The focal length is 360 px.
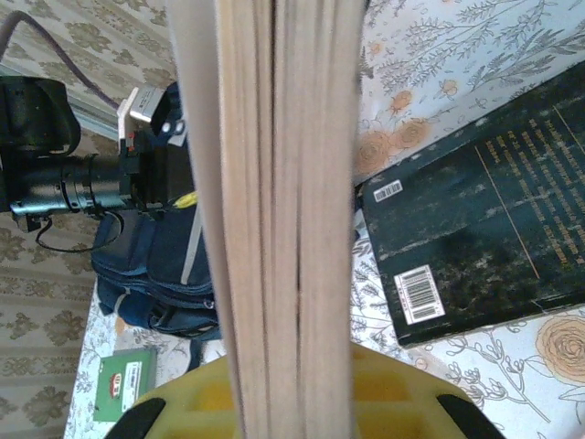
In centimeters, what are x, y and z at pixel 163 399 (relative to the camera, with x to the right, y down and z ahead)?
(-2.3, 3.2, 6.2)

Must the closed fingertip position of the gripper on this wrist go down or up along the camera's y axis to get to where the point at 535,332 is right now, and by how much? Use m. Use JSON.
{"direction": "down", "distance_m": 0.037}

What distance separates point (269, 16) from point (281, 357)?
46 millimetres

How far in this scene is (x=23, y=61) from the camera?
67.8cm

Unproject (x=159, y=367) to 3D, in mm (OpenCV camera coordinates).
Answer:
(-188, 205, 491)

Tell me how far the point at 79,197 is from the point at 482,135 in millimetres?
351

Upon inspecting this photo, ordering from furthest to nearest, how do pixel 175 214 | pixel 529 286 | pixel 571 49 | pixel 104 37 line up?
pixel 104 37, pixel 175 214, pixel 571 49, pixel 529 286

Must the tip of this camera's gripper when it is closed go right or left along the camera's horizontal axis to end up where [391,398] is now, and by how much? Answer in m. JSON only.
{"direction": "right", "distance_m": 0.018}

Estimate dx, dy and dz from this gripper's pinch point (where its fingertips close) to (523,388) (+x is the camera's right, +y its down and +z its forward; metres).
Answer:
(0.143, 0.071, 0.130)

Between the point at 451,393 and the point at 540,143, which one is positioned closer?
the point at 451,393

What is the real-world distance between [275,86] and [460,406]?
0.190 feet

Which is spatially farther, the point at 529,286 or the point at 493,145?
the point at 493,145

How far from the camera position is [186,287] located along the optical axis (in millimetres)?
373

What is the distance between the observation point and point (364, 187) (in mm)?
326

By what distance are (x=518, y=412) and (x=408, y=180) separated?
6.97 inches

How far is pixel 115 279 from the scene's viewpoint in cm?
51.1

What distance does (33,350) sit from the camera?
66.9cm

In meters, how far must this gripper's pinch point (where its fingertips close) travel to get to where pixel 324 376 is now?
0.043

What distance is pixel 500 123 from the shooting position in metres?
0.259

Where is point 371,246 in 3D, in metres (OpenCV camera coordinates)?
(0.065, 0.023, 0.305)

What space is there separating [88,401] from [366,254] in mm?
576

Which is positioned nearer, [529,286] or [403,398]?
[403,398]

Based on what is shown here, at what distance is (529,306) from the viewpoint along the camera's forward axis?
0.725ft

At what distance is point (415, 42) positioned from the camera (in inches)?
13.77

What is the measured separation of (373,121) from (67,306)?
0.713 metres

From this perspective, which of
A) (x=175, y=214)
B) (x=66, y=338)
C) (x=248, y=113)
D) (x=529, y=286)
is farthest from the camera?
(x=66, y=338)

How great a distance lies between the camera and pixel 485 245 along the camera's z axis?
24.6 cm
